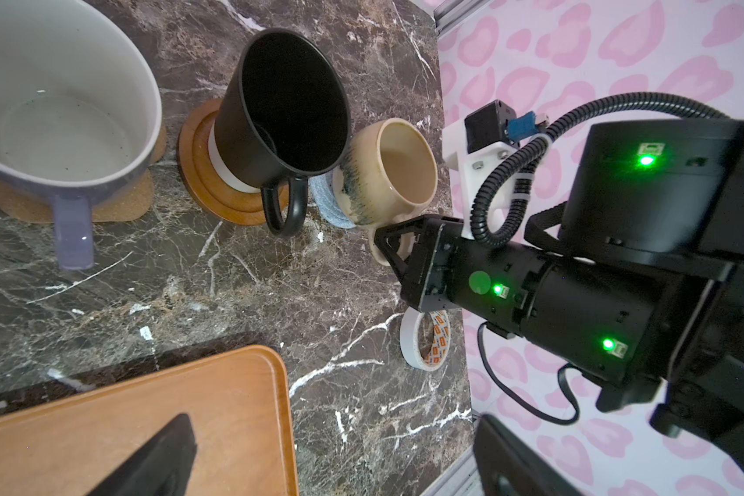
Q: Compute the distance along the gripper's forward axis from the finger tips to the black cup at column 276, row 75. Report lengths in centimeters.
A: 20.0
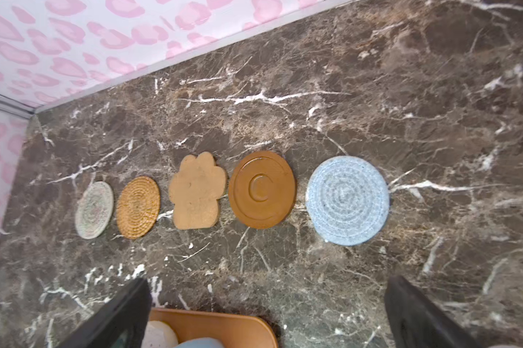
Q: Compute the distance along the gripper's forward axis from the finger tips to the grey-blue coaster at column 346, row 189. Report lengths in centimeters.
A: 20.3
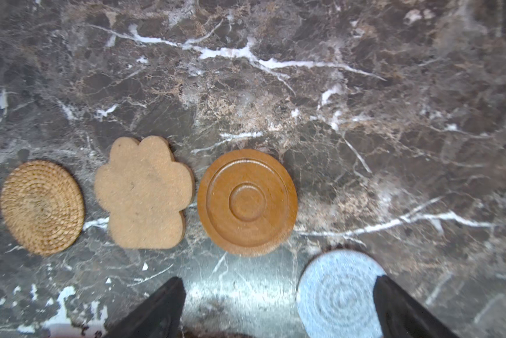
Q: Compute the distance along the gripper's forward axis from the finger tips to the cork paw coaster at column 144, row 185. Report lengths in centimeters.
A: 13.3
